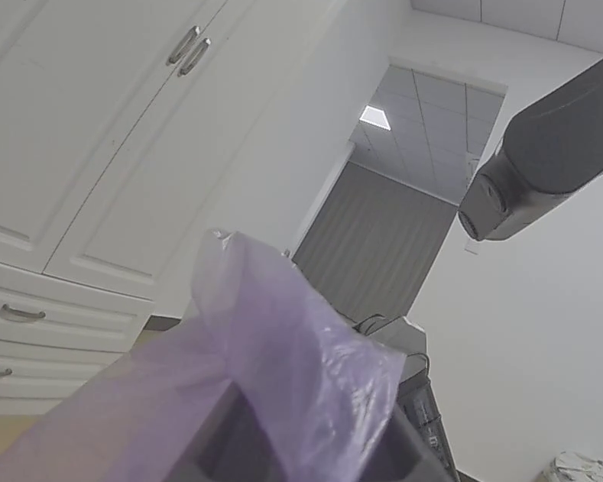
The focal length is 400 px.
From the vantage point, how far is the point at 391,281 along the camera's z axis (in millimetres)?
6932

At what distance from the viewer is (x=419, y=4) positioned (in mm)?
2717

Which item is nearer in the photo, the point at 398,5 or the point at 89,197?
the point at 89,197

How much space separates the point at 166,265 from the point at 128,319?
190 mm

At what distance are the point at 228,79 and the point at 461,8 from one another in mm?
2488

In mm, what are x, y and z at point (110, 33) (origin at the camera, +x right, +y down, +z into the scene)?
(-375, -378, 641)

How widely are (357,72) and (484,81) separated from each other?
36.41 inches

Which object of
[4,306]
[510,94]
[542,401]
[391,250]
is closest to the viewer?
[4,306]

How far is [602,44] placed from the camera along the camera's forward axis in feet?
6.741

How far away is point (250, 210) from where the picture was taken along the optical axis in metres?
2.318

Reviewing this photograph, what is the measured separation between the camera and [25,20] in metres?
0.504

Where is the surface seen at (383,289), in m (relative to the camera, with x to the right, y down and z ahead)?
(1.402, 0.873, 6.968)

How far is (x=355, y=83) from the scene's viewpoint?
2616 millimetres

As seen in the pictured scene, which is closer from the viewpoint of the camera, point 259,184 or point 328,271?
point 259,184

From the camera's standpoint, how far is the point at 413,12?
9.232 ft

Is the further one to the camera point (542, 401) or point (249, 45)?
point (542, 401)

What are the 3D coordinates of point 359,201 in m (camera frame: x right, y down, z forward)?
(1.057, -0.703, 7.215)

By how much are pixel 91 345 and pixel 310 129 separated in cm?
183.4

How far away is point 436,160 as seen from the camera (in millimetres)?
5537

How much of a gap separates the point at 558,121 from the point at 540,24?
9.854ft

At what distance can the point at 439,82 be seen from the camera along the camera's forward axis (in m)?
3.581

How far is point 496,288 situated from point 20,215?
231.6 centimetres

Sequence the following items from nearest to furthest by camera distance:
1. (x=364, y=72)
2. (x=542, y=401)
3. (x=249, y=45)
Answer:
(x=249, y=45) < (x=542, y=401) < (x=364, y=72)
